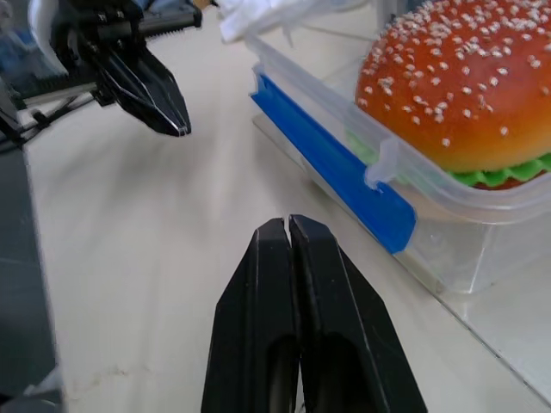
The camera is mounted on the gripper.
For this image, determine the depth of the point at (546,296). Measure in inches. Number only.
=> 5.8
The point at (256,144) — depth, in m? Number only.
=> 0.297
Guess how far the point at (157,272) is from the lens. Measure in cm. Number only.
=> 23.0
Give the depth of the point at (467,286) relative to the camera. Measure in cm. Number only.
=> 16.0
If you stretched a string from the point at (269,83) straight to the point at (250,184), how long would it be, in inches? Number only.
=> 3.3
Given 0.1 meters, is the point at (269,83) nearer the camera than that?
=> No.
